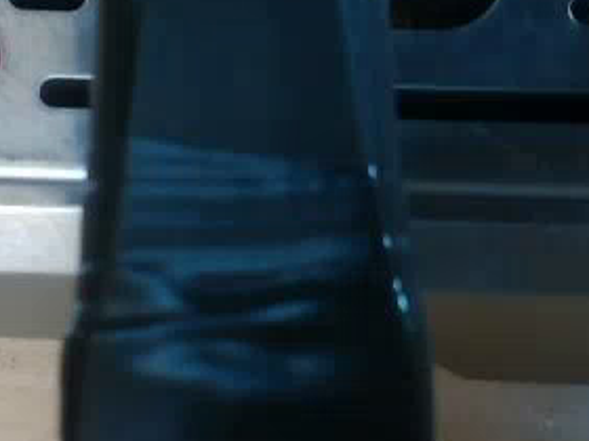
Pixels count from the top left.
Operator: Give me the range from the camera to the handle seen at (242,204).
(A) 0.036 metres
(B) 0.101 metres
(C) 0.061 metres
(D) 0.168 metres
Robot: (B) 0.101 metres
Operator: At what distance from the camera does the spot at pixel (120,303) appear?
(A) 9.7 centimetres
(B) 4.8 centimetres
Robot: (A) 9.7 centimetres
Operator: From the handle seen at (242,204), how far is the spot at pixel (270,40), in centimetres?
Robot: 1.4 centimetres
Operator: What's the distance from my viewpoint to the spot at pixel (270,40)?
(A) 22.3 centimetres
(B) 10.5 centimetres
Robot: (B) 10.5 centimetres
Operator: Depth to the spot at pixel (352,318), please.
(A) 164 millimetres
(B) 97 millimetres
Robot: (B) 97 millimetres
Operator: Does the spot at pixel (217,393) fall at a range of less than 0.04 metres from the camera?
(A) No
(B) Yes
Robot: (A) No
